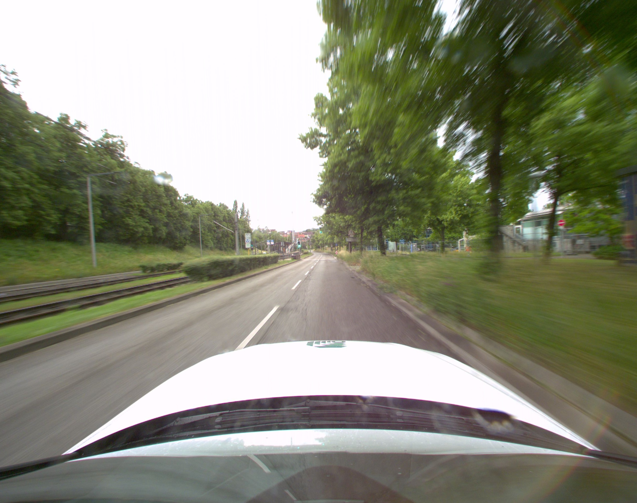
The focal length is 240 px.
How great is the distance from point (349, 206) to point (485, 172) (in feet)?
31.3

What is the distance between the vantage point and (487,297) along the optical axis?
11.6 feet

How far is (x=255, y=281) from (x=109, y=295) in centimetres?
613

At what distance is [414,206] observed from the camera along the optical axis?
12.5 meters

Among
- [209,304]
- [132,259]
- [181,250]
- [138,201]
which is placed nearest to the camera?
[209,304]

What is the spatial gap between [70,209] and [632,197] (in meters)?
44.4

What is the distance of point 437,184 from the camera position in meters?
5.19

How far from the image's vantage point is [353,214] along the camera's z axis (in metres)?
16.7

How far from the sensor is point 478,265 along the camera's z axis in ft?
16.6

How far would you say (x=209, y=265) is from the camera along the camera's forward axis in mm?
12434

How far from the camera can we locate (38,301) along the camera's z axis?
876cm

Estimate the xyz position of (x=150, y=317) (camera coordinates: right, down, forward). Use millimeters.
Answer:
(-4125, 1596, 5694)

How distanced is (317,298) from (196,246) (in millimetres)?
64053

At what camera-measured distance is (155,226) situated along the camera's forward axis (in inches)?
1664

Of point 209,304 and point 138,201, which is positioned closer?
point 209,304

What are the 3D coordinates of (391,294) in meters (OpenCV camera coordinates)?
(2.13, 1.38, 7.47)

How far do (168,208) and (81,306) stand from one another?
47.2 m

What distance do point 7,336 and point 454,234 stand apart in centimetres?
6408

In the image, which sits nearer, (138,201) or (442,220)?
(442,220)

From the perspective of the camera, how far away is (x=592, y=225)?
19.0 metres

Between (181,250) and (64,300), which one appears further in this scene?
(181,250)

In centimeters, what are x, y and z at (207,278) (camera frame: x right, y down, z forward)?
(-578, 140, 1190)

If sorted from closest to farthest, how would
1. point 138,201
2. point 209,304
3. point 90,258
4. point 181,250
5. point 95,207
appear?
point 209,304 → point 90,258 → point 95,207 → point 138,201 → point 181,250
